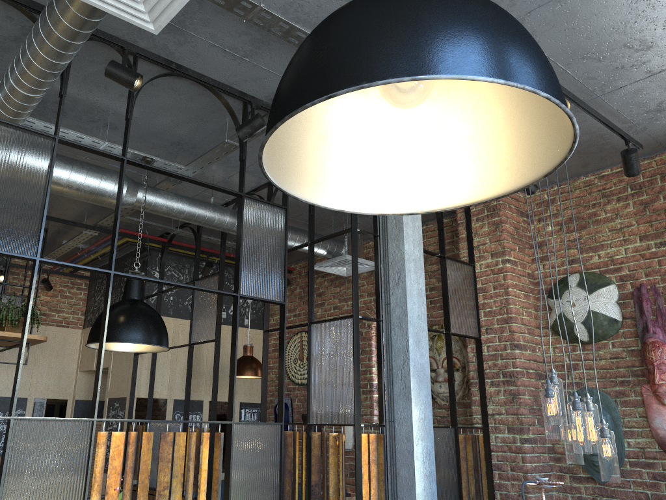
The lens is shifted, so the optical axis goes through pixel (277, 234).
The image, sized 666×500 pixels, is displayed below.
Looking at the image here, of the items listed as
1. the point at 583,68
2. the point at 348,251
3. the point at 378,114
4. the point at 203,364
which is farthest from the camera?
the point at 203,364

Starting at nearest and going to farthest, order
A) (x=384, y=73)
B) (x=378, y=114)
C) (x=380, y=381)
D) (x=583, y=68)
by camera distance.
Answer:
(x=384, y=73), (x=378, y=114), (x=583, y=68), (x=380, y=381)

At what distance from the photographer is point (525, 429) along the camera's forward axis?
4.07 m

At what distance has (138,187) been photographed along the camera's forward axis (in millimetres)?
4247

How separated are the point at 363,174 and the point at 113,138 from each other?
10.5 ft

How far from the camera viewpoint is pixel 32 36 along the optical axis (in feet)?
8.18

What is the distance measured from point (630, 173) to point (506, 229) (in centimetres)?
113

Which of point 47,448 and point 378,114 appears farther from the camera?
point 47,448

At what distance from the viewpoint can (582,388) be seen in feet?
13.4

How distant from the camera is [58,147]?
13.9 feet

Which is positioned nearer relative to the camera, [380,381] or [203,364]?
[380,381]

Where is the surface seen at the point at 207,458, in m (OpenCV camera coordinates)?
(-0.35, 1.10, 2.83)

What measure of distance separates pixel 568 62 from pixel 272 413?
5.10 m

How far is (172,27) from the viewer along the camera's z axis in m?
2.91

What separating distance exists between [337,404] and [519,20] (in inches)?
95.1

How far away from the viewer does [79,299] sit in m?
7.56

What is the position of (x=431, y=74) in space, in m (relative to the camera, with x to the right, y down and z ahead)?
(0.20, -0.21, 0.76)

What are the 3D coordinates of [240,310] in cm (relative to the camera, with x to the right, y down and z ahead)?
(-47, 93, 708)

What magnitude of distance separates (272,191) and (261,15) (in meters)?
2.24

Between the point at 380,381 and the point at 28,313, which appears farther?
the point at 380,381

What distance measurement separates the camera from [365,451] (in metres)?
3.48

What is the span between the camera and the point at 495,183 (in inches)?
45.2

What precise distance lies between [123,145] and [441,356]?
3429 millimetres
